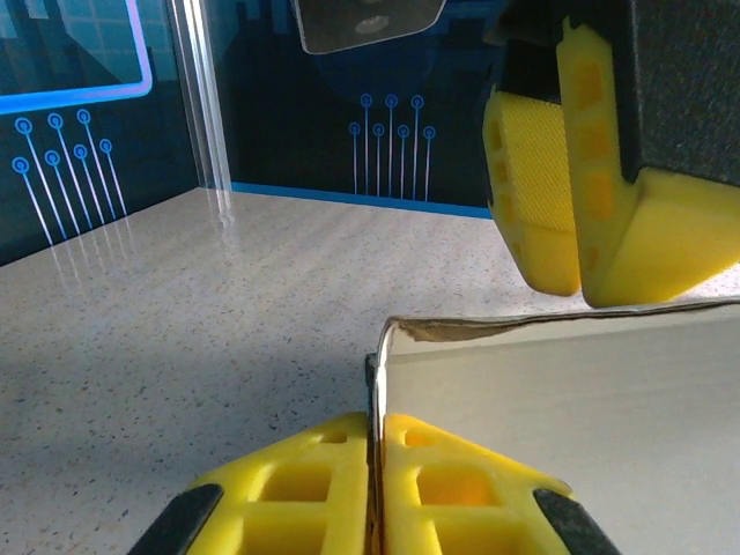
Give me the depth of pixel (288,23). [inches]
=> 24.4 in
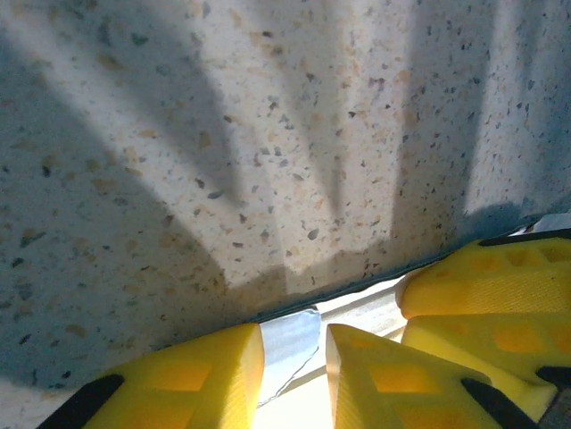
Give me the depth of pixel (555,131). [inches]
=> 6.2 in
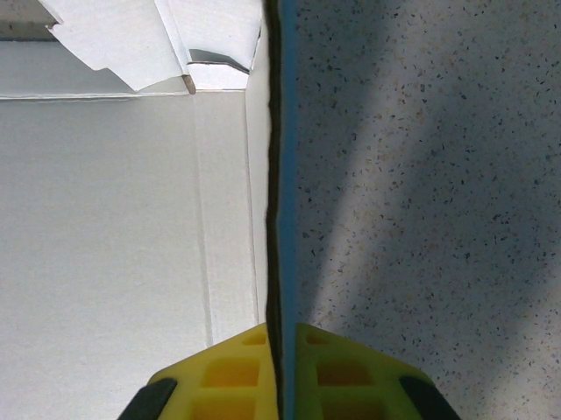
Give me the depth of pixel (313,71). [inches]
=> 7.7 in
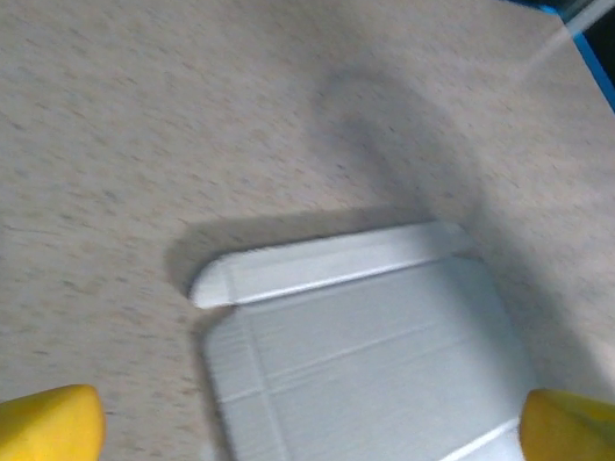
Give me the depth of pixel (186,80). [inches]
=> 12.6 in
